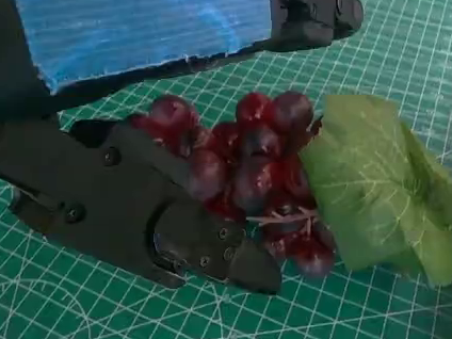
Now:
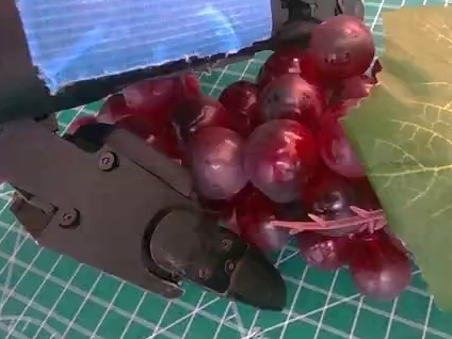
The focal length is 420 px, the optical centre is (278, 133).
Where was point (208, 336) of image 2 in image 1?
[190, 299]
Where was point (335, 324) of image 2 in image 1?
[282, 294]
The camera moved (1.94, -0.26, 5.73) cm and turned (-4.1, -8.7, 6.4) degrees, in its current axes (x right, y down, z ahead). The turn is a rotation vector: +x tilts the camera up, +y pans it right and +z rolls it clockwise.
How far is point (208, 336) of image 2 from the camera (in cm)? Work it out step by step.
Match in image 1: (190, 299)
Lens distortion: small
Corrected for the turn = (190, 299) rotated by (4.1, 8.7, -6.4) degrees = (273, 268)
Disparity in y = 268 - 336 = -68 px
Pixels from centre = 268 - 133 = 135 px
Depth = (focal length · move down - pixels from centre · move ahead) / disparity = (420 · (-0.26) - 135 · 5.73) / (-68) = (-109.2 - 773.55) / (-68) = -882.75 / (-68) = 13.0 cm
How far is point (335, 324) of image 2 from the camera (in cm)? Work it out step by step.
Match in image 1: (282, 294)
Lens distortion: small
Corrected for the turn = (282, 294) rotated by (4.1, 8.7, -6.4) degrees = (362, 258)
Disparity in y = 258 - 324 = -66 px
Pixels from centre = 258 - 133 = 125 px
Depth = (focal length · move down - pixels from centre · move ahead) / disparity = (420 · (-0.26) - 125 · 5.73) / (-66) = (-109.2 - 716.25) / (-66) = -825.45 / (-66) = 12.5 cm
